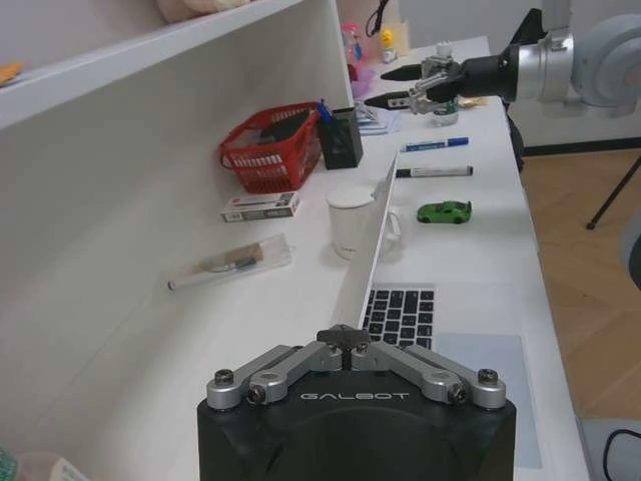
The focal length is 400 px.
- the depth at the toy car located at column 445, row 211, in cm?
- 59.0 cm.
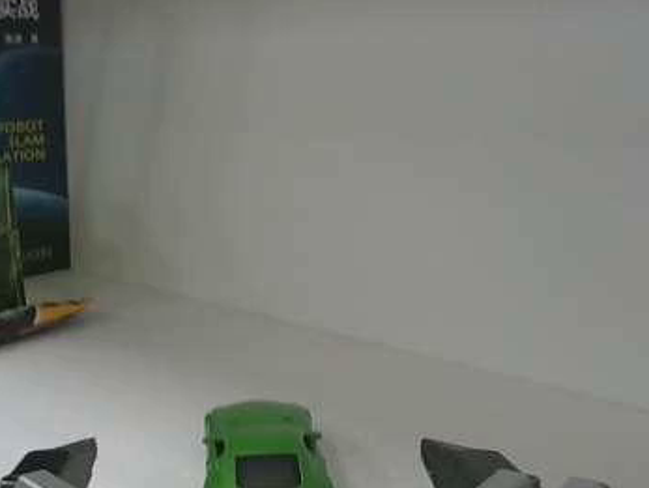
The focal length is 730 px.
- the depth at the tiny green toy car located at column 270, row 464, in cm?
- 20.6 cm.
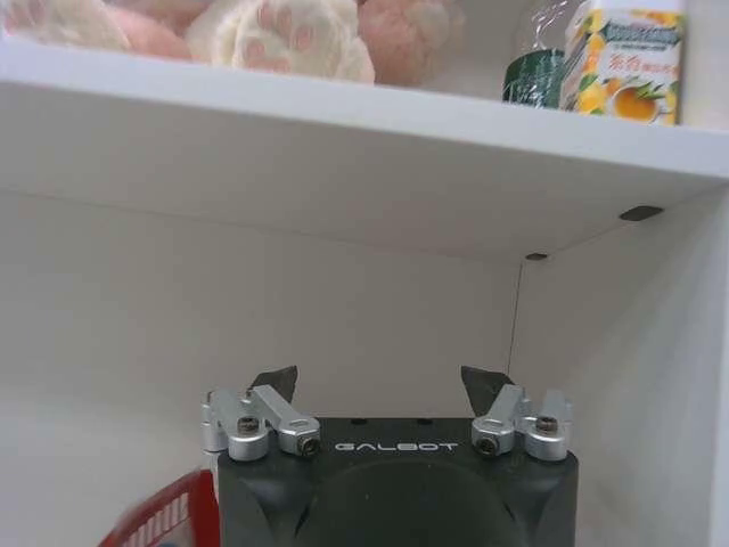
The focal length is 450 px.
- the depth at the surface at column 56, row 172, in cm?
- 30.8 cm.
